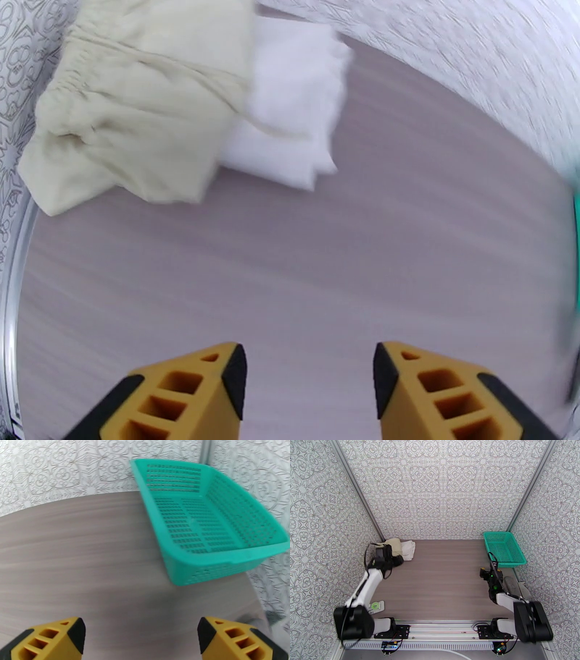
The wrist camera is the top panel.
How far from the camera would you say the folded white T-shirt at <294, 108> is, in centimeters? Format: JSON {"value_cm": 28.4}
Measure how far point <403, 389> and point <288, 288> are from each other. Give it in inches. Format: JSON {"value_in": 8.4}
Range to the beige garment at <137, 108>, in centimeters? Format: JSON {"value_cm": 20.0}
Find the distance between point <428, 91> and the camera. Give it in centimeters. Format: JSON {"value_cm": 42.0}
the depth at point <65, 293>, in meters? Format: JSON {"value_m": 0.203}
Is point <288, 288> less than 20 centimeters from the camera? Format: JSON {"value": false}
